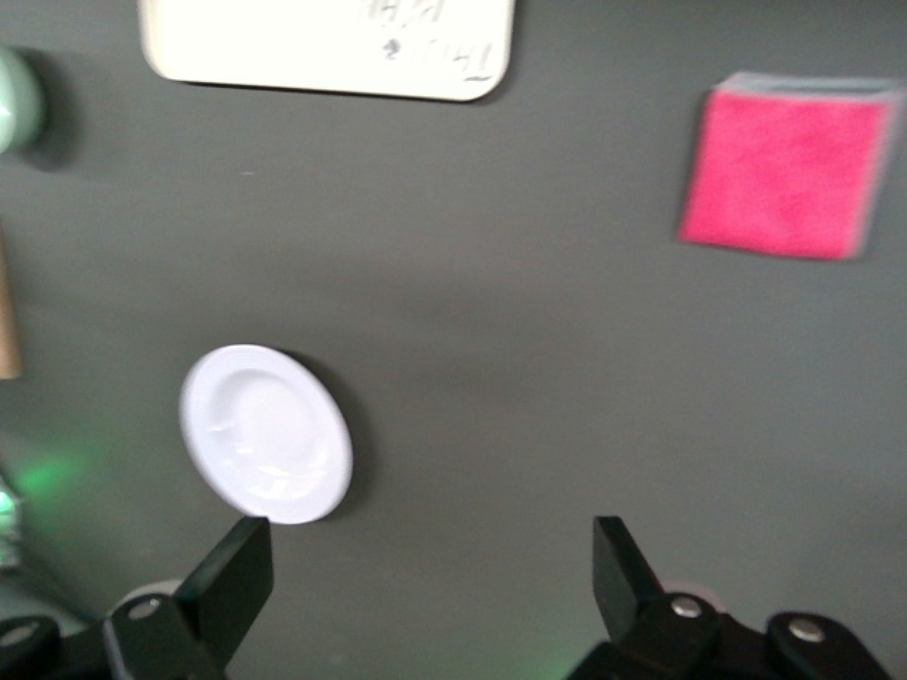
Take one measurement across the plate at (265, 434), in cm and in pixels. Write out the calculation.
True size ≈ 22.8 cm
Edge pixels: (195, 364), (336, 505)
Size in pixels = √((336 - 195)² + (505 - 364)²) = 199 px
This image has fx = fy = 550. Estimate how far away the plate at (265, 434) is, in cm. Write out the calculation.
Distance = focal length · true size / size in pixels = 550 · 22.8 / 199 = 63.0 cm
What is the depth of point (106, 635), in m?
0.099
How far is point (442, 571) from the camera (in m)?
0.622
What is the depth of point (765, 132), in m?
0.391
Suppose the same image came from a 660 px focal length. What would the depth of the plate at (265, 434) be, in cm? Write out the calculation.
Distance = focal length · true size / size in pixels = 660 · 22.8 / 199 = 75.6 cm
